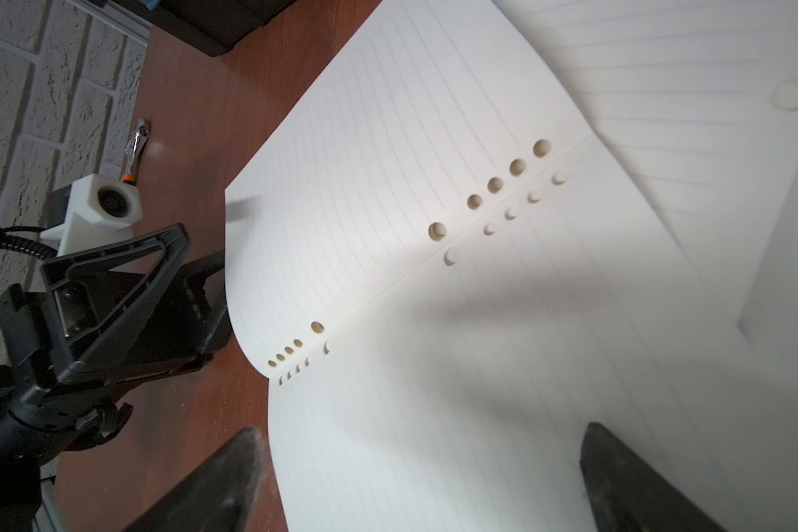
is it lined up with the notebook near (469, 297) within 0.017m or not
Nope.
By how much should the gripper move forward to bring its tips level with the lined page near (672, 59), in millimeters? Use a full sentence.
Counting only the direction the gripper points, the lined page near (672, 59) is ahead of the jaw tips by 50mm.
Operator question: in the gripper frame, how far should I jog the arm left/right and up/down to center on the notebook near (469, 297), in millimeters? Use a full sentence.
The alignment correction needed for the notebook near (469, 297) in the gripper's frame is 16mm right and 23mm up.
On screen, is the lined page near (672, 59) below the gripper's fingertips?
Nope.
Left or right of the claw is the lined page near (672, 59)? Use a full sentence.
From the hand's current position, the lined page near (672, 59) is to the right.
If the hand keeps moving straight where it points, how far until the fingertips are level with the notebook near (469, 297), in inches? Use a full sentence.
Along the gripper's pointing direction, the notebook near (469, 297) lies ahead of the fingertips by 1.6in.
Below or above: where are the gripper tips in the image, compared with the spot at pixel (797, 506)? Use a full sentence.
The gripper tips appear above the spot at pixel (797, 506) in the image.
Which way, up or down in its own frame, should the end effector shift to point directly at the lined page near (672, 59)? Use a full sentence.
To aim directly at the lined page near (672, 59), the end effector must shift, in its own frame, up.
